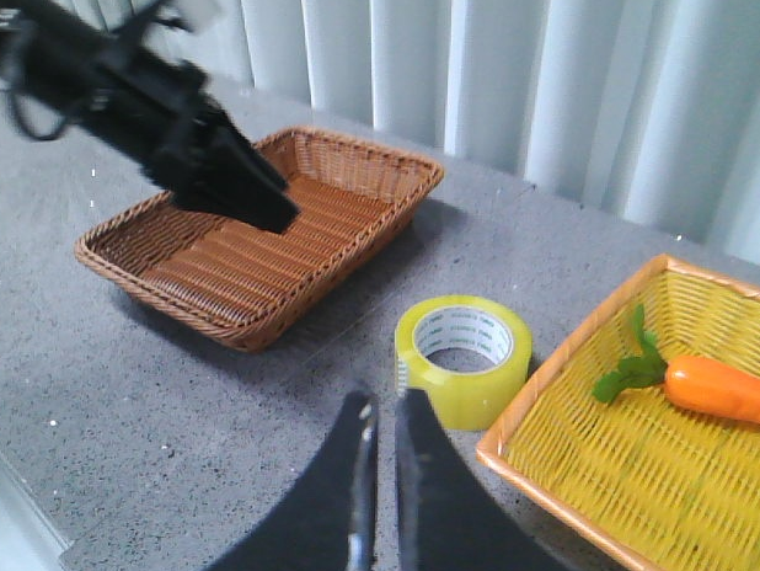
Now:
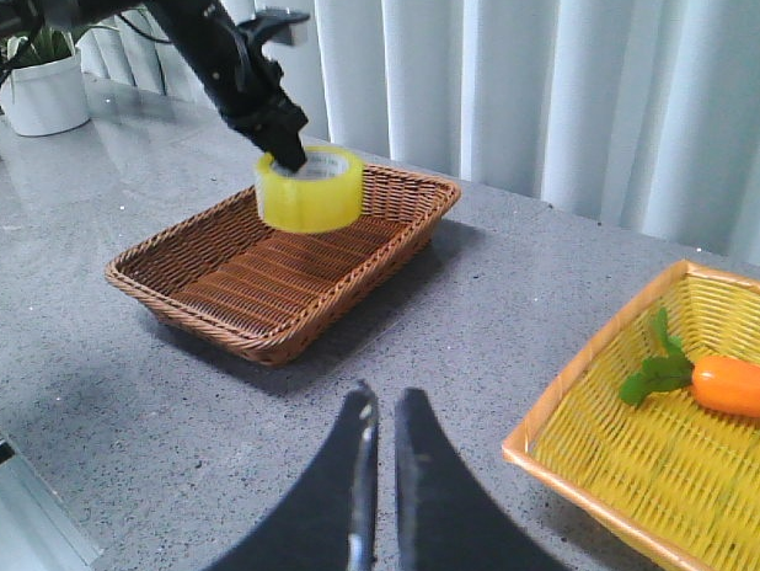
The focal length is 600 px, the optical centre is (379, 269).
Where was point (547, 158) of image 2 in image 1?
[533, 136]
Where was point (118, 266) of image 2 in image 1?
[88, 243]
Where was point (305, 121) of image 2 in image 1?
moved
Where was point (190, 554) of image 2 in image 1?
[161, 547]
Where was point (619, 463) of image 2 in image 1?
[589, 461]
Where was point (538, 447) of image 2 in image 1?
[510, 448]
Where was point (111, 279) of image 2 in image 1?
[81, 258]
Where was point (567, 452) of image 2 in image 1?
[539, 452]
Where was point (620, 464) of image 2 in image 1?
[590, 462]
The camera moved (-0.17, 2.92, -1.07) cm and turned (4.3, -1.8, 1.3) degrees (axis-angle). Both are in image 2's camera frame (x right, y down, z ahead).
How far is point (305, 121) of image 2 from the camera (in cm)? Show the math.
In image 1: it moved, so can't triangulate
Depth by eye ≈ 57.8 cm
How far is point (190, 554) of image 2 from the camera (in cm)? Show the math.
In image 1: (161, 547)
Lens distortion: small
With the camera's turn undone = (161, 547) rotated by (-4.3, 1.8, -1.3) degrees = (181, 605)
Shift in y = 605 − 554 = 51 px
Pixels from centre = 605 − 269 = 336 px
Depth = (focal length × move down − pixels from centre × move ahead) / shift = (600 × 2.92 − 336 × (-1.07)) / 51 = (1752 − (-359.52)) / 51 = 2111.52 / 51 = 41.4 cm
